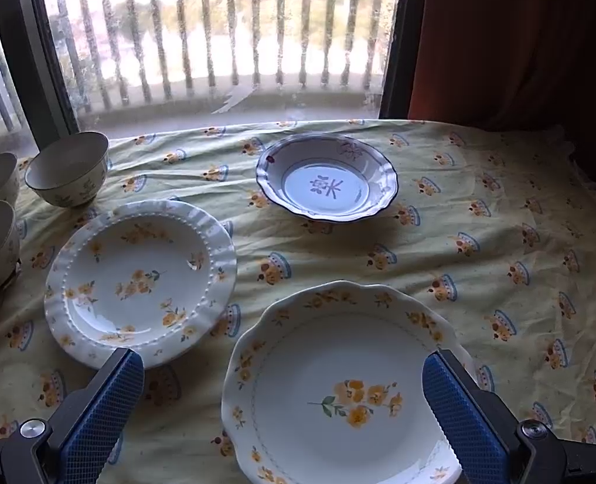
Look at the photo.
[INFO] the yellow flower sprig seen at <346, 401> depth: 28.4cm
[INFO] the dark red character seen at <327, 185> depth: 46.5cm
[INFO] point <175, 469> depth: 23.8cm
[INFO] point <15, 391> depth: 25.6cm
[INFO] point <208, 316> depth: 30.1cm
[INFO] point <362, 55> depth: 69.7cm
